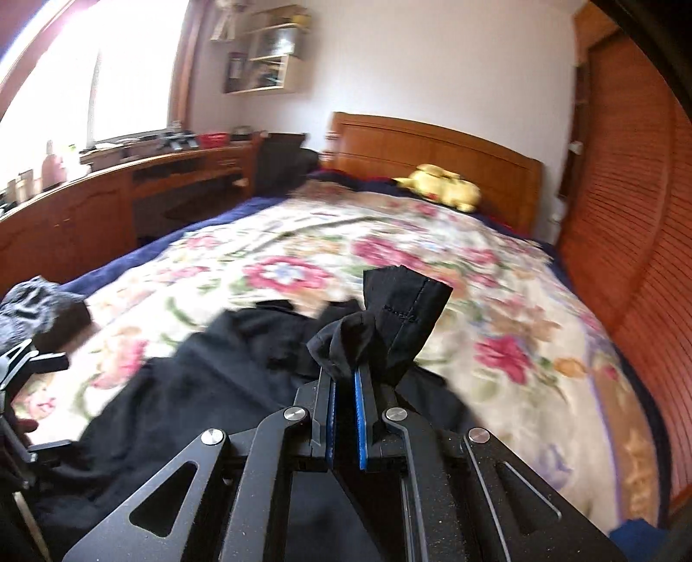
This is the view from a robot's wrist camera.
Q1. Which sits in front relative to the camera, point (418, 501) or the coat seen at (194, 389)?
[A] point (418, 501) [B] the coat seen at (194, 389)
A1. [A] point (418, 501)

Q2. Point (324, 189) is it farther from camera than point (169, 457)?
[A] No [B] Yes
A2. [B] Yes

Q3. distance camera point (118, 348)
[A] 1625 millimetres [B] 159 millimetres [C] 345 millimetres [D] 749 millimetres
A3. [C] 345 millimetres

